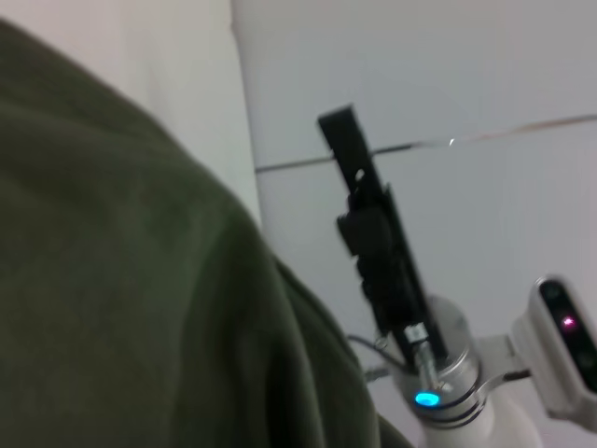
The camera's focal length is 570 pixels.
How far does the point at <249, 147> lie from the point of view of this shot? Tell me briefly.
654 mm from the camera.
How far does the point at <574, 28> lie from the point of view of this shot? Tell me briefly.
617 mm from the camera.
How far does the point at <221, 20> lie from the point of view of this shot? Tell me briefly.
609 mm from the camera.
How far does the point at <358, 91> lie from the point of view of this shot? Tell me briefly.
655 mm from the camera.
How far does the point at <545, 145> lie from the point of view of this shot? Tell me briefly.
622 mm from the camera.
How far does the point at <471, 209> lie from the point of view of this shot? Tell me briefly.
635 mm from the camera.
